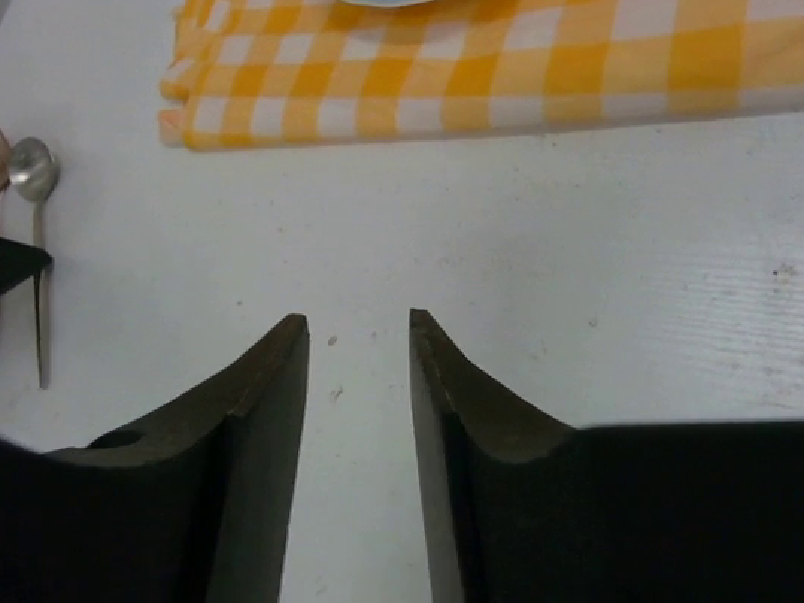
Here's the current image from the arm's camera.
Forward distance along the gripper's axis, fingertips to the cloth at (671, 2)? Report lengths in millimeters. Approximately 154 mm.
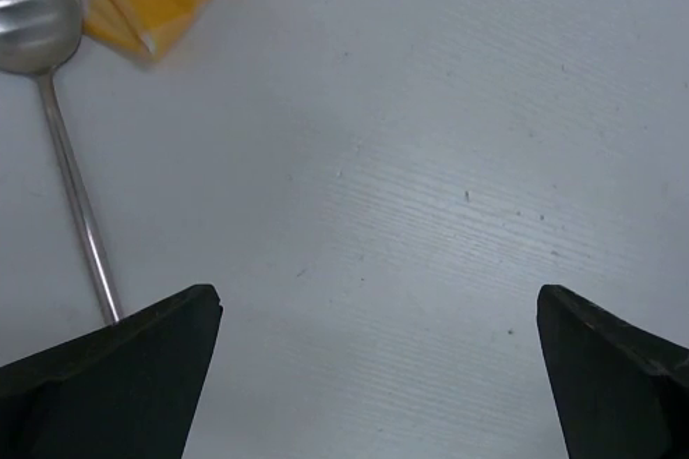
Forward distance along the gripper's axis, fingertips to the spoon? Report lengths in millimeters. Approximately 125 mm.
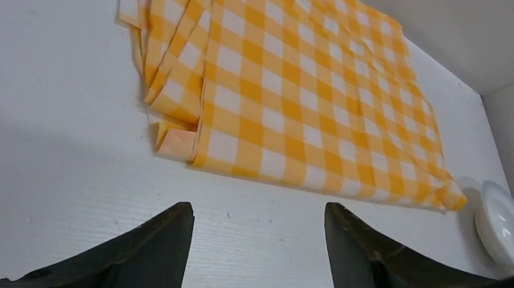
Forward distance along the gripper's axis, fingertips to the cloth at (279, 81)? Report lengths in millimeters. Approximately 233 mm.
